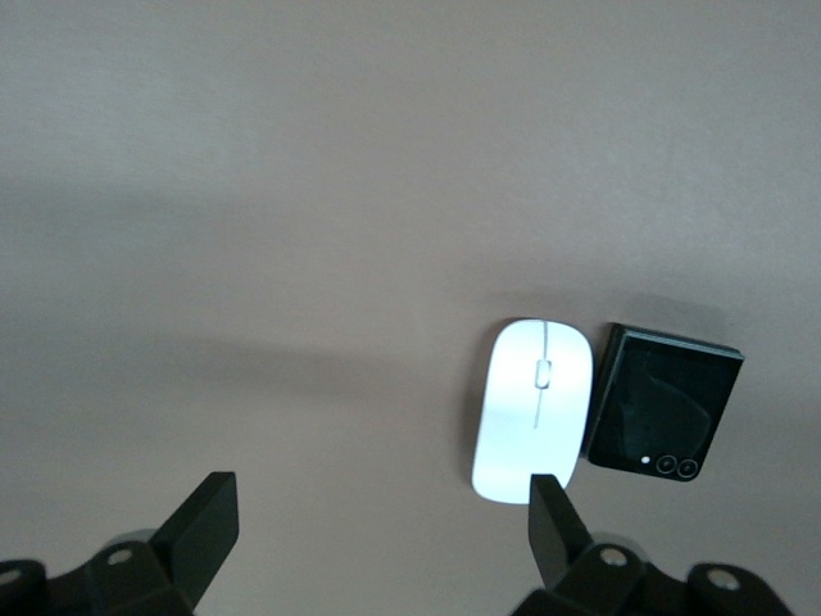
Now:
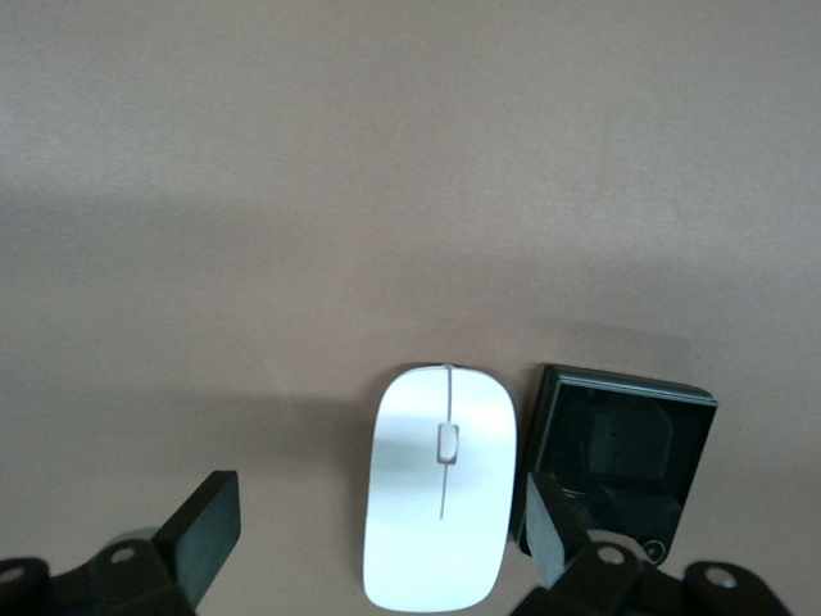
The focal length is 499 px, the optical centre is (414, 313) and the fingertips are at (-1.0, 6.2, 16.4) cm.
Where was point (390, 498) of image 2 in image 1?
[499, 411]
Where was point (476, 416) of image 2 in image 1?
[564, 356]
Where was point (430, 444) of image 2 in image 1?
[530, 374]
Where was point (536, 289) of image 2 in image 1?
[610, 267]
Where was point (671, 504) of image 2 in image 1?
[704, 431]
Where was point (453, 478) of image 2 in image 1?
[546, 398]
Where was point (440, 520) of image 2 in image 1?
[534, 428]
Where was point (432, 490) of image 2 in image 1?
[530, 407]
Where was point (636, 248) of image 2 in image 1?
[688, 239]
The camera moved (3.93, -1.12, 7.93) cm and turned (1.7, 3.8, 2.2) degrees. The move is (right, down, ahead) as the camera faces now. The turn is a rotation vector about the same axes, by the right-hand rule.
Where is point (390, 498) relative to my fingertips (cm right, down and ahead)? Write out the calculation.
In image 1: (499, 411)
Lens distortion: small
Corrected for the turn = (499, 411) rotated by (-1.7, -3.8, -2.2) degrees = (470, 423)
Disparity in x = 470 - 390 = 80 px
Pixels from centre = 470 - 414 = 56 px
Depth = (focal length * move right - pixels from centre * move ahead) / disparity = (499 * 3.93 - 56 * 7.93) / 80 = (1961.07 - 444.08) / 80 = 1516.99 / 80 = 19.0 cm
Right of the camera = (x - centre x) * depth / focal length = (390 - 414) * 19.0 / 499 = -0.9 cm
Down from the camera = (y - centre y) * depth / focal length = (498 - 313) * 19.0 / 499 = 7.0 cm
Offset = (right, down, depth) - fingertips = (-0.9, 7.0, 19.0) - (-1.0, 6.2, 16.4) = (0.1, 0.8, 2.6) cm
Is that point where the fingertips would close? no
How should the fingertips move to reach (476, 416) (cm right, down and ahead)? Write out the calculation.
In image 1: (564, 356)
Lens distortion: small
Corrected for the turn = (564, 356) rotated by (-1.7, -3.8, -2.2) degrees = (531, 365)
Disparity in x = 531 - 476 = 55 px
Pixels from centre = 531 - 414 = 117 px
Depth = (focal length * move right - pixels from centre * move ahead) / disparity = (499 * 3.93 - 117 * 7.93) / 55 = (1961.07 - 927.81) / 55 = 1033.26 / 55 = 18.8 cm
Right of the camera = (x - centre x) * depth / focal length = (476 - 414) * 18.8 / 499 = 2.3 cm
Down from the camera = (y - centre y) * depth / focal length = (416 - 313) * 18.8 / 499 = 3.9 cm
Offset = (right, down, depth) - fingertips = (2.3, 3.9, 18.8) - (-1.0, 6.2, 16.4) = (3.3, -2.3, 2.4) cm
Is that point where the fingertips would close? no
